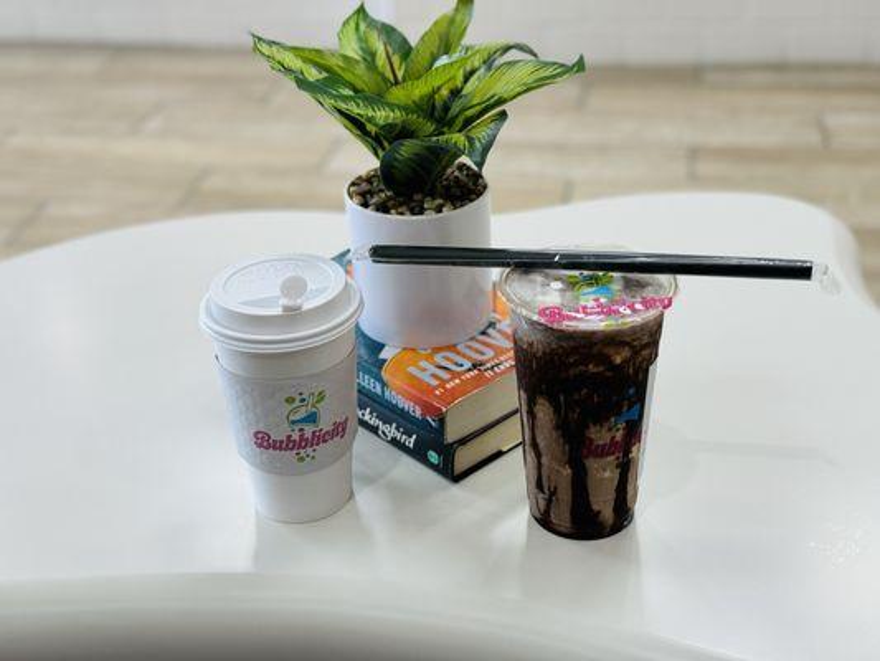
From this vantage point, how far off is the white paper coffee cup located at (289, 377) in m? About 0.962 m
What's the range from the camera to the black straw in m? About 0.965 m
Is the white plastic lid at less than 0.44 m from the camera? No
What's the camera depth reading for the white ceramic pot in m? About 1.084 m
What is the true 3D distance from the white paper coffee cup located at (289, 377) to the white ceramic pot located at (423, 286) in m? About 0.150 m
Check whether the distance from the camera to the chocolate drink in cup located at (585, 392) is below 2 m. Yes
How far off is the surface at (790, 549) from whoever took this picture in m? About 0.992 m
